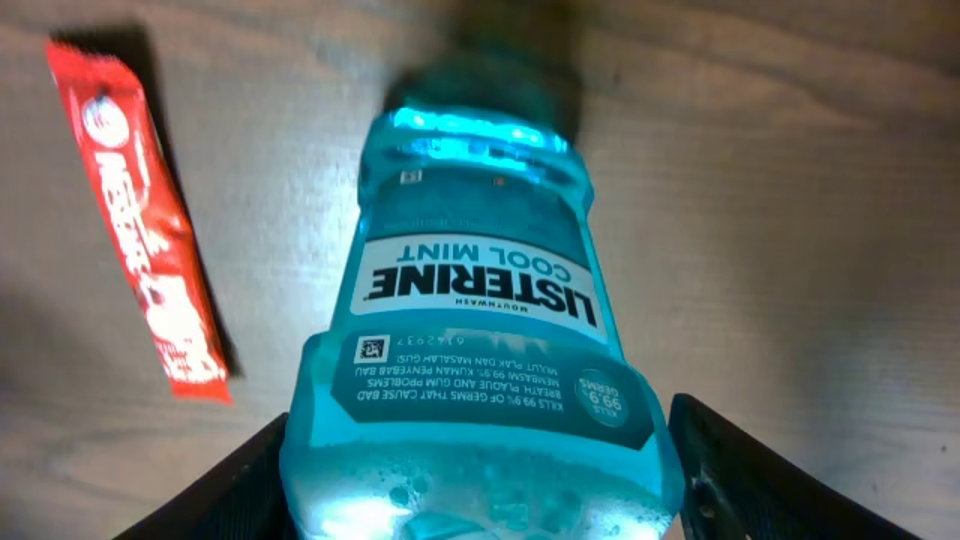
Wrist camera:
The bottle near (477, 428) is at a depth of 7.0 cm.
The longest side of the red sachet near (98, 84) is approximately 15.0 cm.
